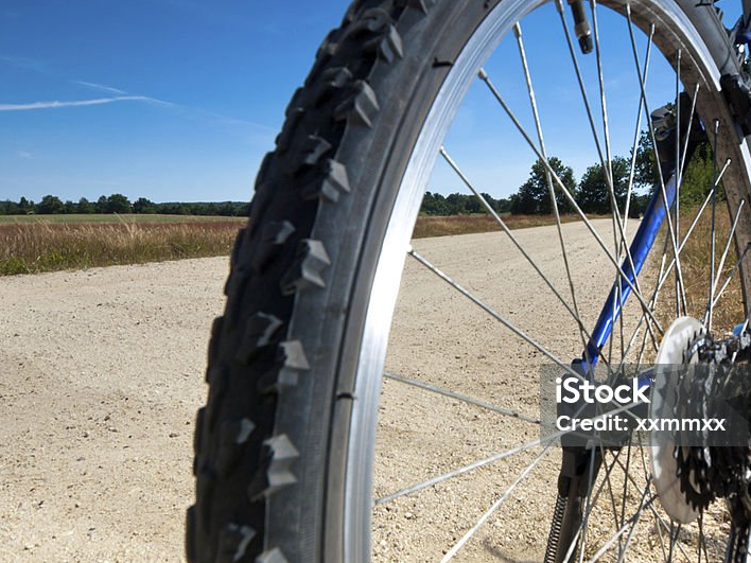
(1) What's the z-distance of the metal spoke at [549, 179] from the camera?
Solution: 0.477 m
